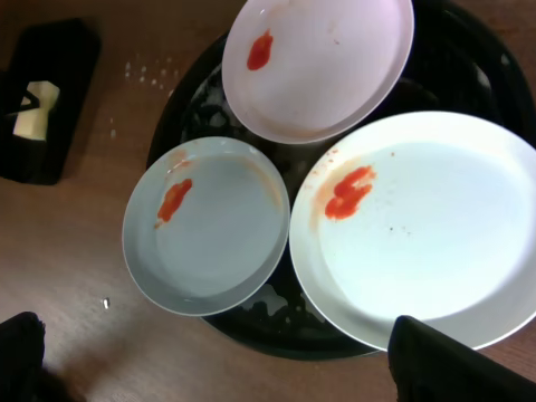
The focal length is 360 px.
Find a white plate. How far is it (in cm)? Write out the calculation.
Location: (201, 260)
Endpoints: (206, 139), (206, 314)
Size in the image = 314 - 139 = 175 px
Real size ≈ 18.5 cm
Depth = focal length · real size / size in the image = 360 · 18.5 / 175 = 38.1 cm
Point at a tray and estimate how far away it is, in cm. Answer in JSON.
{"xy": [461, 77], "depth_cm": 30.0}
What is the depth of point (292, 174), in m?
0.36
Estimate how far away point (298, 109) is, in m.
0.37
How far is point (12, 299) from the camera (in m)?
0.56
